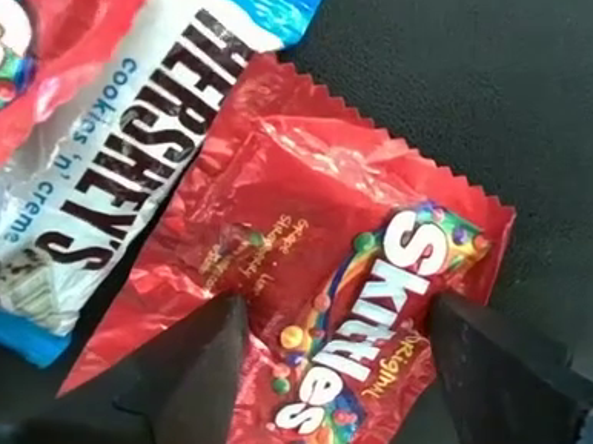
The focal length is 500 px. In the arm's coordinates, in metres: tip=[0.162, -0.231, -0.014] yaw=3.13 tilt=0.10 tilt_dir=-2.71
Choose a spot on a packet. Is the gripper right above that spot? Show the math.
Packet: at (318, 223)
Going straight down, the gripper lands at: (340, 309)
Error right in the picture ≈ -0.005 m
Error up in the picture ≈ 0.022 m
Picture right, in the arm's axes = (cos(yaw), sin(yaw)) = (cos(3.13), sin(3.13)) = (-1.000, 0.012)
Picture up, in the arm's axes = (-sin(yaw), cos(yaw)) = (-0.012, -1.000)
Move = error right * picture right + error up * picture up = -0.005 * (-1.000, 0.012) + 0.022 * (-0.012, -1.000) = (0.005, -0.022) m
New position = tip + move = (0.162, -0.231) + (0.005, -0.022) = (0.167, -0.253) m
Distance to move = sqrt(0.005^2 + (-0.022)^2) = 0.023 m
Lined up (within 0.02 m)? 0.023 >= 0.02, so no
